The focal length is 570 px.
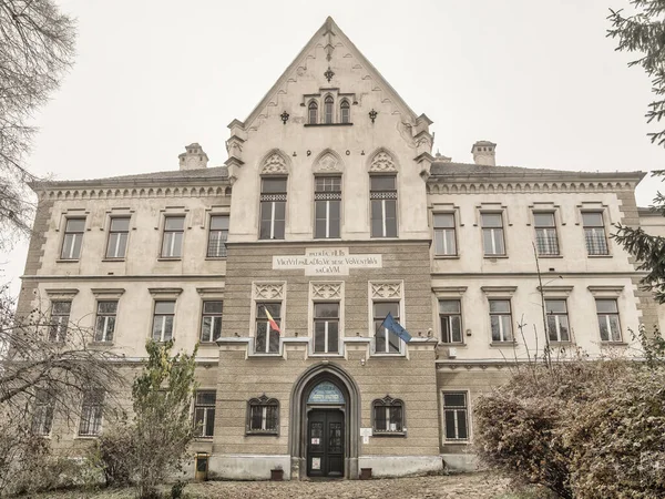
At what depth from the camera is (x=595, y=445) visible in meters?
8.62

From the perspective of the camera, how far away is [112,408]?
47.3ft

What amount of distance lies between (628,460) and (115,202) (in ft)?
82.8

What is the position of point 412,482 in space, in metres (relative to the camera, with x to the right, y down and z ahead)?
(2.71, 7.87, 19.11)

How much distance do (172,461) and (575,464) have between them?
11153mm

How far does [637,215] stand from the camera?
86.1 feet

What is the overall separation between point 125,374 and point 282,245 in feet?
29.0

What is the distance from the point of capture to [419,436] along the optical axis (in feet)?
69.9

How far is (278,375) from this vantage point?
73.5 ft

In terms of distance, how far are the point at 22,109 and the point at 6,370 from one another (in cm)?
550

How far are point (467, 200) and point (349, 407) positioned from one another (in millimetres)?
11162

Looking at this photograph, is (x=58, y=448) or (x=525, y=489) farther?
(x=58, y=448)

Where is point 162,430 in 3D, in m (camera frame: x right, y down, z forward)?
(-4.75, 5.06, 15.82)

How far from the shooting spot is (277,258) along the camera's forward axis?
2419 cm

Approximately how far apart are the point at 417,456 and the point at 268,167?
1371cm

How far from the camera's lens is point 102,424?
2322 centimetres

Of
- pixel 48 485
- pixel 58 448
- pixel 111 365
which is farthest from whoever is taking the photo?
pixel 58 448

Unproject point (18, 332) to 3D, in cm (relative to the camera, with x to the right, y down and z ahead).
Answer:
(-653, 172, 1177)

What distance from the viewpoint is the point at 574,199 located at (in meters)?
26.5

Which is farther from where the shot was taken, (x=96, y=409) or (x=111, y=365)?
(x=96, y=409)

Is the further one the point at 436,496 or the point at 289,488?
the point at 289,488

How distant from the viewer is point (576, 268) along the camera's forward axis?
997 inches

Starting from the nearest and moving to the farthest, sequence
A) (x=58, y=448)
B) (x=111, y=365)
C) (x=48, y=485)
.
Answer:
(x=111, y=365), (x=48, y=485), (x=58, y=448)
